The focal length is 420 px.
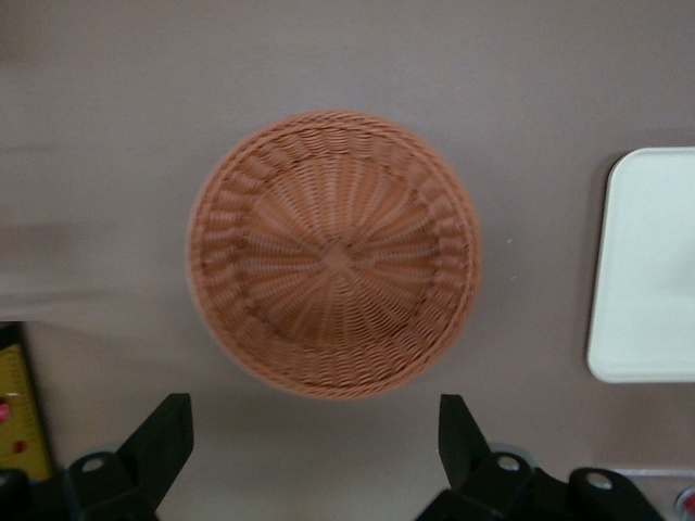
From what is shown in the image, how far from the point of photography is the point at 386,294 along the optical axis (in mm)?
471

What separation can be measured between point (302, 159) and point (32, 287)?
1.164 ft

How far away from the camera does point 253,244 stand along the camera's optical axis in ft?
1.517

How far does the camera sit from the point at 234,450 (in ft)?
1.760

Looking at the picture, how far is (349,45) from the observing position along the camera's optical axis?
0.426 m

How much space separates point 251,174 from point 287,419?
303 millimetres

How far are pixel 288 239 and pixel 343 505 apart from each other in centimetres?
36.1

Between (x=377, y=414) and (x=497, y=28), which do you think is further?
(x=377, y=414)

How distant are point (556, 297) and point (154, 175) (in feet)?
1.549

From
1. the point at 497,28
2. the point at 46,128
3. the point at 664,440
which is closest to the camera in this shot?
the point at 497,28

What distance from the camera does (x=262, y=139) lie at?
395 mm

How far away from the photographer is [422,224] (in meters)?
0.450

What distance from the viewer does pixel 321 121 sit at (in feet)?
1.281

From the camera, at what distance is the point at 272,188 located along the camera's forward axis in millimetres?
444

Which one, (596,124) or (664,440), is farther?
(664,440)

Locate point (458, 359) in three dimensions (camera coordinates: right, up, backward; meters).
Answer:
(0.129, -0.112, -0.502)

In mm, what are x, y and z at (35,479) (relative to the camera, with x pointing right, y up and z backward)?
(-381, -258, -508)

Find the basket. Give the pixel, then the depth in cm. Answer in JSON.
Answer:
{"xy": [335, 255], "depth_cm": 46.2}
